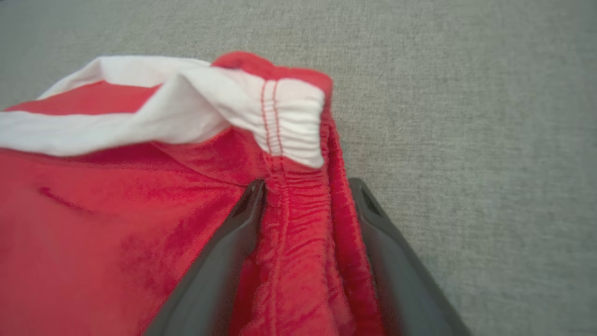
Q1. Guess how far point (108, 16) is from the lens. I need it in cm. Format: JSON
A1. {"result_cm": 17.5}

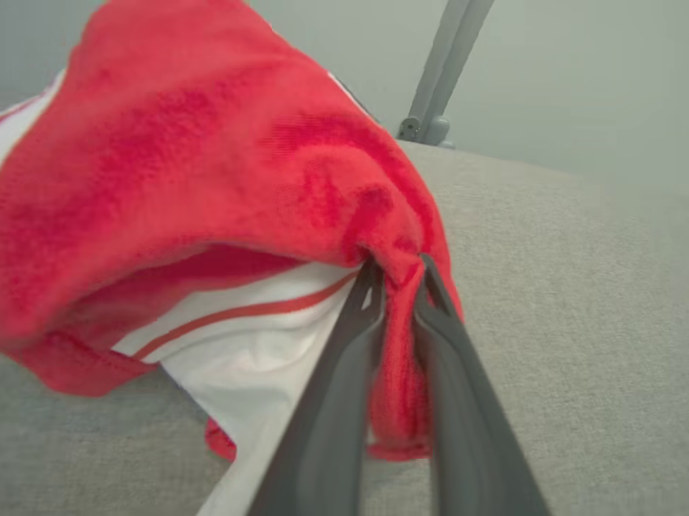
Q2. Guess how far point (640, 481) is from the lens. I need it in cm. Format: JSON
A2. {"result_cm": 17.6}

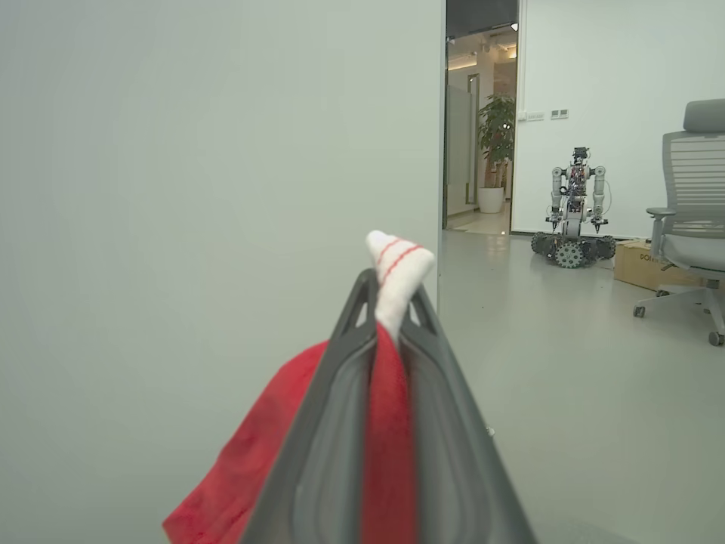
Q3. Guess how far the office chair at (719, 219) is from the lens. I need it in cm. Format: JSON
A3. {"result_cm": 159.8}

